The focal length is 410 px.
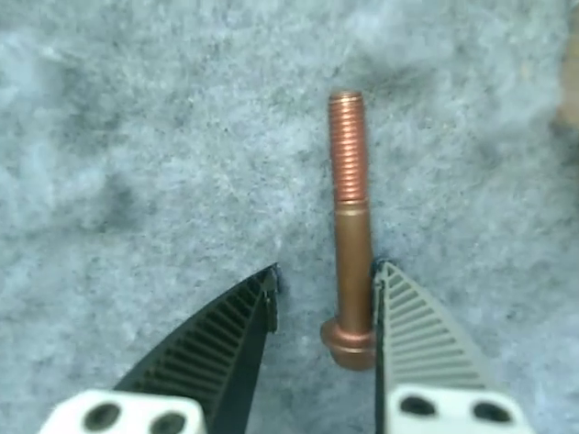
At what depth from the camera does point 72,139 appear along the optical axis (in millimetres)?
106

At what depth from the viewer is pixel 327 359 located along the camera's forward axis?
0.431 feet

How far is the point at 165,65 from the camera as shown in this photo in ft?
0.33

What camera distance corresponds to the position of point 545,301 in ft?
0.42

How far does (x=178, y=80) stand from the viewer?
10.3 centimetres

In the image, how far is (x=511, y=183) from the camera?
0.377 ft

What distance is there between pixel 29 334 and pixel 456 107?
0.452 ft

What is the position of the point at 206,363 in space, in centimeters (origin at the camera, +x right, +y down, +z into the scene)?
(-1.9, 3.3, 9.3)

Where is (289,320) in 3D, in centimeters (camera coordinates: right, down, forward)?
(0.0, 3.2, 12.6)

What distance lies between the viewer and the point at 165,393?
83mm

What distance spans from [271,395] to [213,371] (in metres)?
0.05

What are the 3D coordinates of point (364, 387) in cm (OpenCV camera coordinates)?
(2.5, 5.6, 13.5)

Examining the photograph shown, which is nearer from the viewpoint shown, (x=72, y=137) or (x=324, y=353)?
(x=72, y=137)

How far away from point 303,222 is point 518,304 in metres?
0.07

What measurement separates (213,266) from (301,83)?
2.21 inches

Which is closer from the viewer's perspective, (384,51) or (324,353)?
(384,51)

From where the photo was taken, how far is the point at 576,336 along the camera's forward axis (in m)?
0.13

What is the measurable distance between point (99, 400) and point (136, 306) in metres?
0.05

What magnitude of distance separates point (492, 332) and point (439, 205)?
47mm

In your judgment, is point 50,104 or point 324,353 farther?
point 324,353

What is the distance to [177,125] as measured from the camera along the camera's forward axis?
10.6cm
